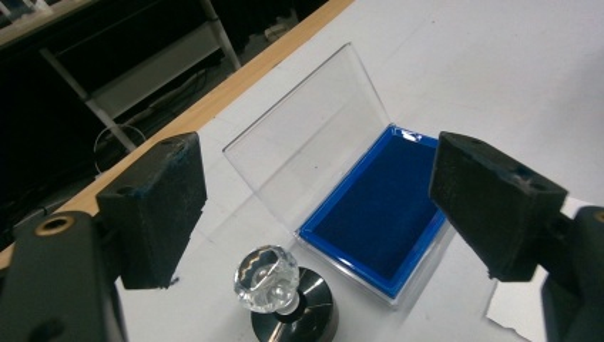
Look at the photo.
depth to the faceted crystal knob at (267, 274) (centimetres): 15.3
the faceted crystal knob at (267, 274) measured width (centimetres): 3.2
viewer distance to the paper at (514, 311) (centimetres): 17.6
